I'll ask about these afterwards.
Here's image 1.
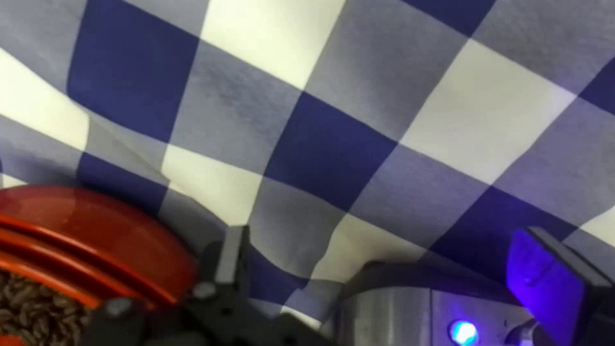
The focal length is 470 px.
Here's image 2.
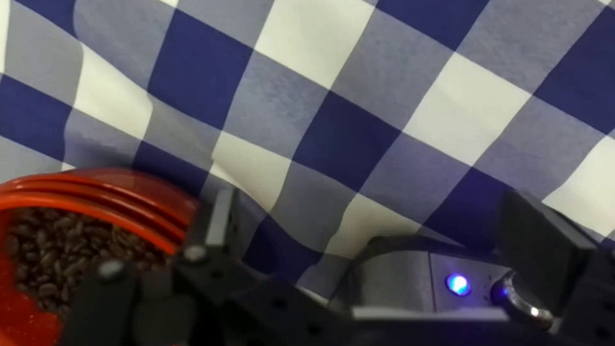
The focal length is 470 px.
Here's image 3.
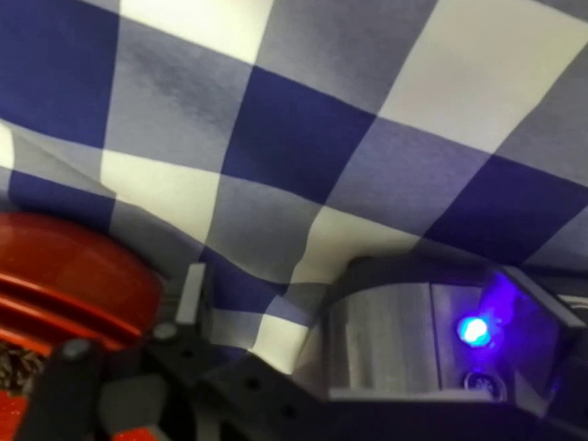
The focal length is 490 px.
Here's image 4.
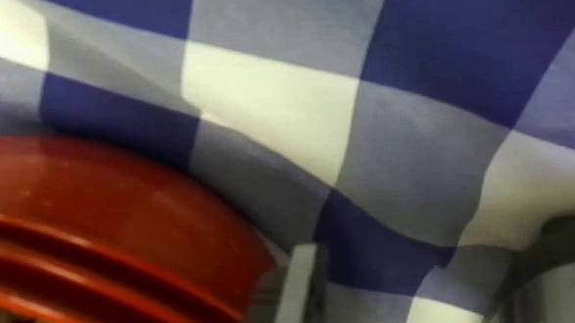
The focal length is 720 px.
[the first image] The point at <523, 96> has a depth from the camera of 16.1 cm.
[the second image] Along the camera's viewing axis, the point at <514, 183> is 23.9 cm out.
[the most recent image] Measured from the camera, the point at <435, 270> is 22.4 cm away.
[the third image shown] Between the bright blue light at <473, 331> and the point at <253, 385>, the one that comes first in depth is the point at <253, 385>.
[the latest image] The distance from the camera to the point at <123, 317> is 16.0 cm.
